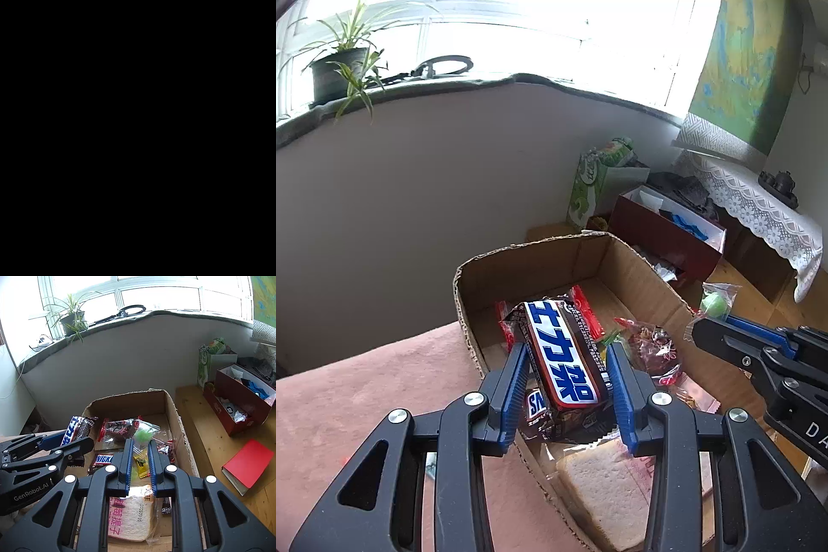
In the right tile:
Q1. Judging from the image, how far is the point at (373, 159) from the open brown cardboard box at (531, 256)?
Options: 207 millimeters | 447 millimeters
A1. 447 millimeters

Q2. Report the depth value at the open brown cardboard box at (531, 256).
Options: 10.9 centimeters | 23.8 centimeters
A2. 23.8 centimeters

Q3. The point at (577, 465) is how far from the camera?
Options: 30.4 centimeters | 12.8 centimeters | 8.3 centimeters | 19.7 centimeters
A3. 12.8 centimeters

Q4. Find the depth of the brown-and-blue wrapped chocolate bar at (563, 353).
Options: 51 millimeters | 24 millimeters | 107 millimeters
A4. 107 millimeters

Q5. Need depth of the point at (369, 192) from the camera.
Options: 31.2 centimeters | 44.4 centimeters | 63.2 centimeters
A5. 44.4 centimeters

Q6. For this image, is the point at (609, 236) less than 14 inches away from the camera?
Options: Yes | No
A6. Yes

